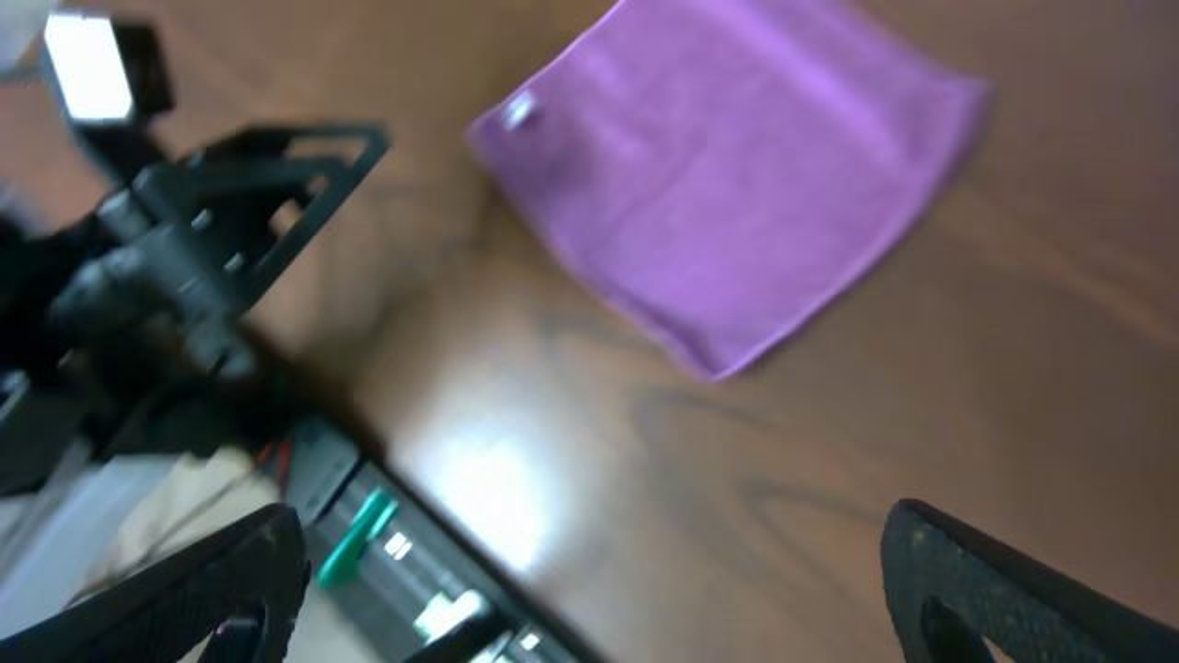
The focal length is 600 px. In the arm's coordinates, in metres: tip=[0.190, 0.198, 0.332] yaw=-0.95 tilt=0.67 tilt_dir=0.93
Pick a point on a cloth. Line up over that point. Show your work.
Cloth: at (719, 155)
Going straight down, the gripper lands at: (701, 477)
Error right in the picture ≈ 0.021 m
Error up in the picture ≈ 0.239 m
Picture right, in the arm's axes = (cos(yaw), sin(yaw)) = (cos(-0.95), sin(-0.95)) = (0.582, -0.813)
Picture up, in the arm's axes = (-sin(yaw), cos(yaw)) = (0.813, 0.582)
Move = error right · picture right + error up · picture up = 0.021 · (0.582, -0.813) + 0.239 · (0.813, 0.582) = (0.207, 0.122) m
Goal = tip + move = (0.190, 0.198) + (0.207, 0.122) = (0.397, 0.320) m
Length of the move = √(0.207² + 0.122²) = 0.240 m
Lined up already (within 0.02 m)? 0.240 ≥ 0.02, so no
